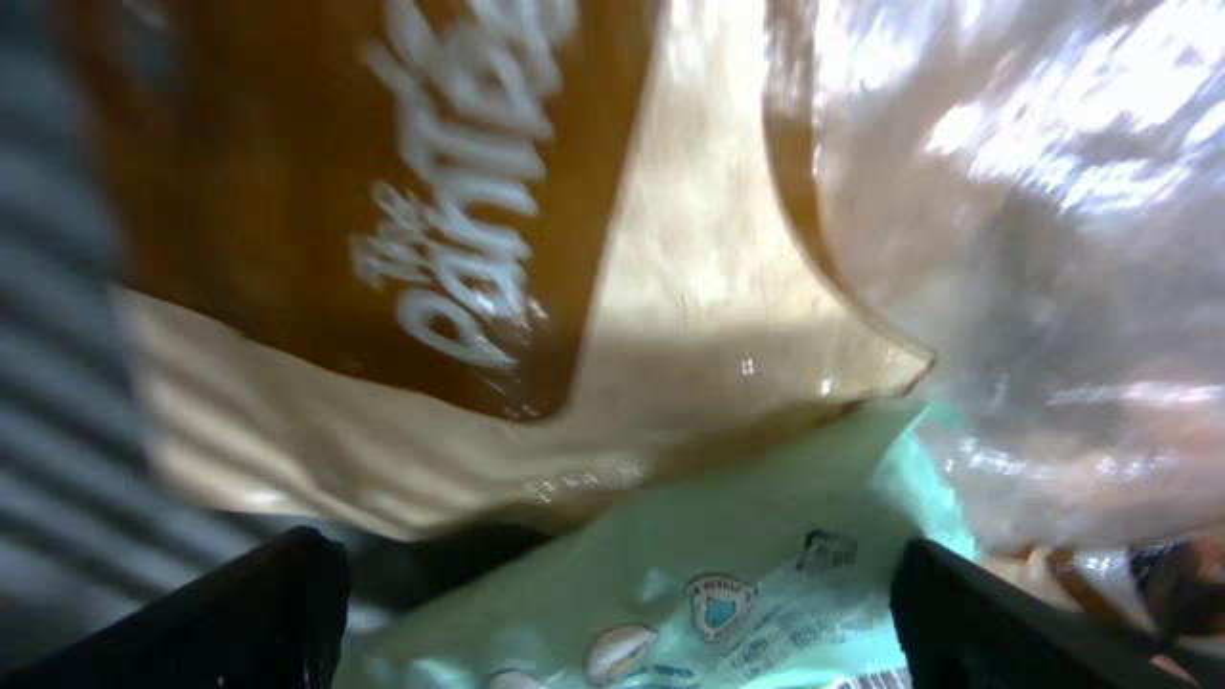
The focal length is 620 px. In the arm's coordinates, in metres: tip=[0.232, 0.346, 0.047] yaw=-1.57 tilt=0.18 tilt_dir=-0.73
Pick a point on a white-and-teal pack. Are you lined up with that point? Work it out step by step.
White-and-teal pack: pixel (716, 590)
Going straight down, the gripper lands at: (608, 564)
Error right in the picture ~ 0.015 m
Error up in the picture ~ 0.000 m
Picture right, in the arm's axes = (cos(yaw), sin(yaw)) = (cos(-1.57), sin(-1.57)) = (0.001, -1.000)
Picture up, in the arm's axes = (-sin(yaw), cos(yaw)) = (1.000, 0.001)
Move = error right * picture right + error up * picture up = 0.015 * (0.001, -1.000) + 0.000 * (1.000, 0.001) = (0.000, -0.015) m
Target = tip + move = (0.232, 0.346) + (0.000, -0.015) = (0.232, 0.331) m
Length of the move = sqrt(0.000**2 + (-0.015)**2) = 0.015 m
Lined up (within 0.02 m)? 0.015 < 0.02, so yes
